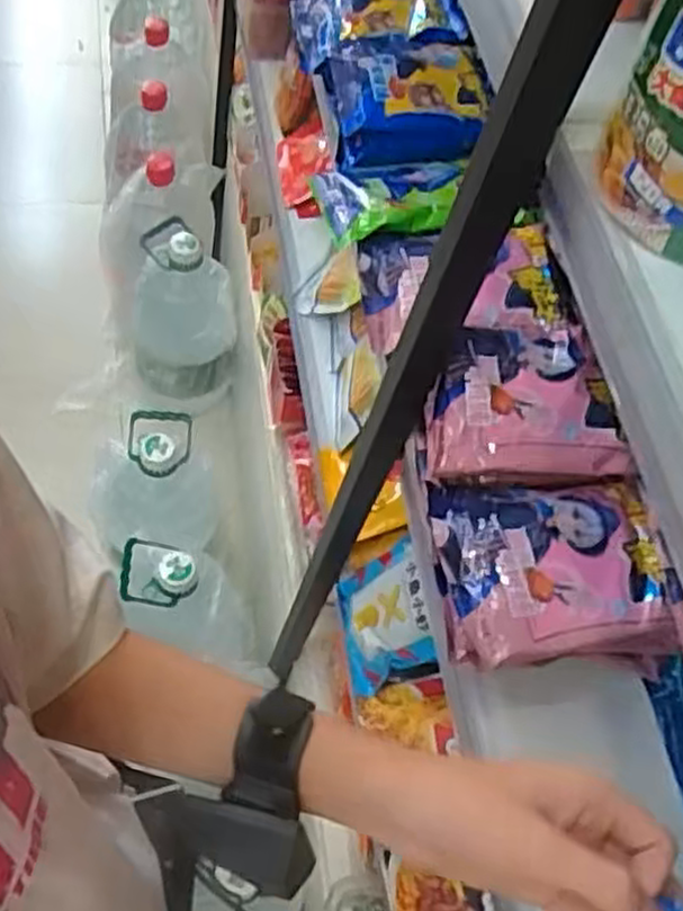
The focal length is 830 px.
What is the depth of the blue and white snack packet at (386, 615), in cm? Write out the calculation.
Edges: (377, 549), (407, 679)
True size ≈ 14.1 cm
Apparent size = √((407 − 377)² + (679 − 549)²) = 133 px
Distance = focal length × true size / apparent size = 830 × 14.1 / 133 = 88.0 cm
